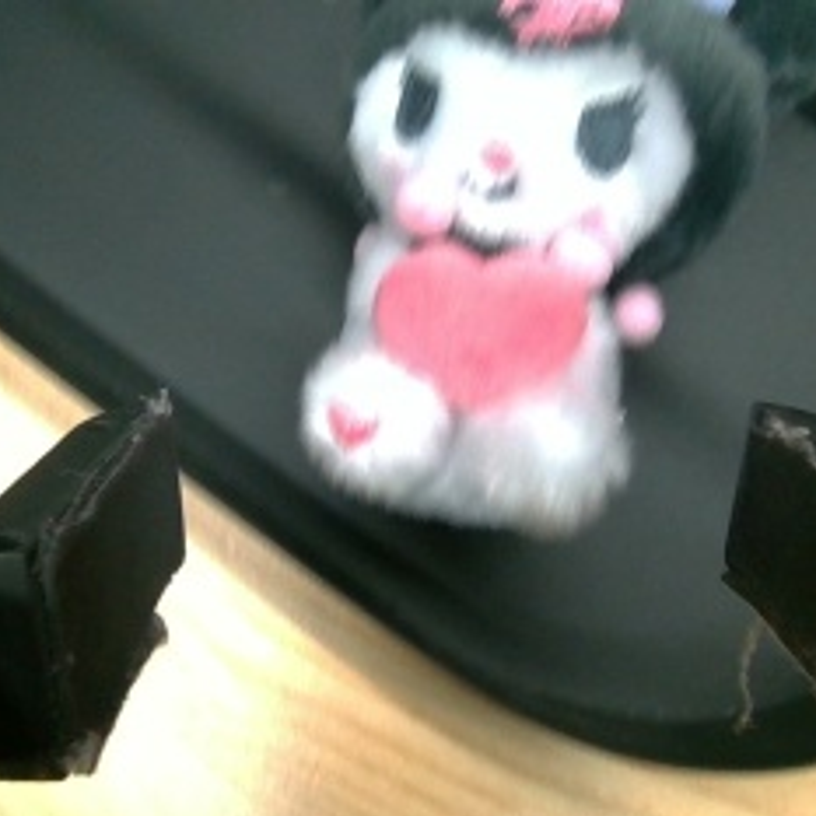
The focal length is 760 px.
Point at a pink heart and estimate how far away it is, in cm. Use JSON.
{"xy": [481, 320], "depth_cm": 11.4}
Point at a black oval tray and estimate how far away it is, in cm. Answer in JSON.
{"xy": [85, 148], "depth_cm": 16.9}
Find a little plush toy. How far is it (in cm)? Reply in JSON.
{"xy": [558, 117], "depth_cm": 11.9}
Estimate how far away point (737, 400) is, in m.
0.16
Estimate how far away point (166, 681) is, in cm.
15.5
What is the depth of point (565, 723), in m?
0.14
